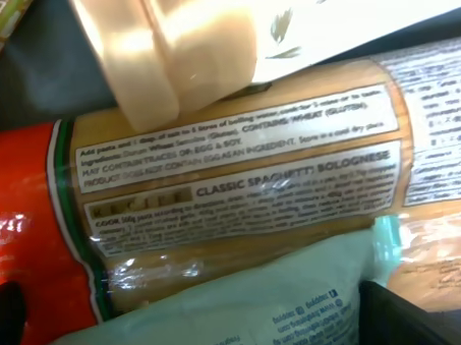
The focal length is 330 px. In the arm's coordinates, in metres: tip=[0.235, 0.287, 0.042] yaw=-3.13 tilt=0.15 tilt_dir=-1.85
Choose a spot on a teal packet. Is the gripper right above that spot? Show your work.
Teal packet: at (268, 317)
Going straight down, the gripper lands at: (178, 300)
Gap right in the image ~ 0.021 m
Gap up in the image ~ 0.008 m (as if seen from straight overhead; perspective puts the point's pixel below the landing spot)
Image right, in the arm's axes = (cos(yaw), sin(yaw)) = (cos(-3.13), sin(-3.13)) = (-1.000, -0.012)
Image up, in the arm's axes = (-sin(yaw), cos(yaw)) = (0.012, -1.000)
Move = gap right * image right + gap up * image up = 0.021 * (-1.000, -0.012) + 0.008 * (0.012, -1.000) = (-0.021, -0.008) m
New position = tip + move = (0.235, 0.287) + (-0.021, -0.008) = (0.214, 0.279) m
Length of the move = sqrt((-0.021)**2 + (-0.008)**2) = 0.022 m
Lined up (within 0.02 m)? 0.022 >= 0.02, so no
